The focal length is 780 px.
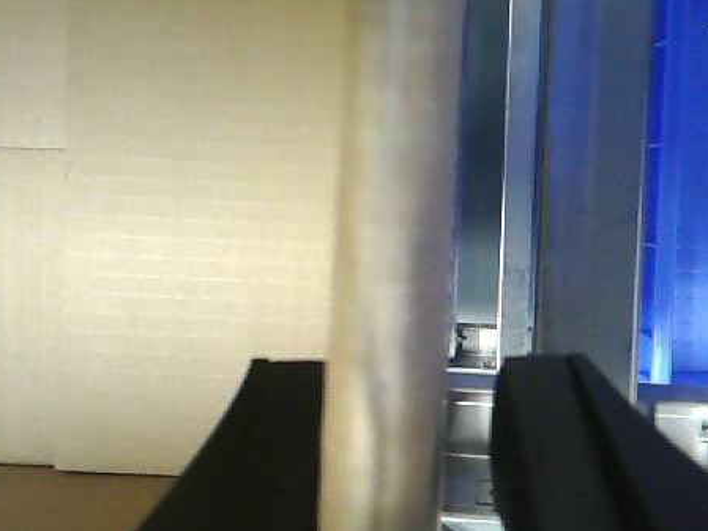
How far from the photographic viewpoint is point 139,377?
12.59 inches

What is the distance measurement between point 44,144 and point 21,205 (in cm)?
2.7

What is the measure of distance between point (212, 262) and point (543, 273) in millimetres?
129

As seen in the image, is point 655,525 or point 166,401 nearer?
point 655,525

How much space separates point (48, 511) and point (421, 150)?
283 mm

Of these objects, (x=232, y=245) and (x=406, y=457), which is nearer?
(x=406, y=457)

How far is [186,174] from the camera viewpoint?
12.14 inches

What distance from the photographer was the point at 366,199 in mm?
69

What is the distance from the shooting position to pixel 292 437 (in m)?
0.096

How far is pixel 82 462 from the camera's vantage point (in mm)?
327

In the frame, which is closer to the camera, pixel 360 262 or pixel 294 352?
pixel 360 262

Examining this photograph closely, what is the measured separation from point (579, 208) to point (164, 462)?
0.190 m

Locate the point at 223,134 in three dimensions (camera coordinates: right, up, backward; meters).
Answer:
(-0.051, 0.051, -0.304)

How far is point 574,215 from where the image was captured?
29.6 centimetres

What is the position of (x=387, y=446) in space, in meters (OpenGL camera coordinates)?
(0.003, -0.017, -0.075)

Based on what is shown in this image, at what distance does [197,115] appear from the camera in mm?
305

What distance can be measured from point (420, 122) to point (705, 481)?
4.8 centimetres

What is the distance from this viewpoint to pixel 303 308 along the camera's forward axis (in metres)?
0.309

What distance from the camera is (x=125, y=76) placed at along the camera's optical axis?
0.307 meters

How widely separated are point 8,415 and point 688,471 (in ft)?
1.007

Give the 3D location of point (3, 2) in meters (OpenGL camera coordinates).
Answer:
(-0.137, 0.104, -0.313)
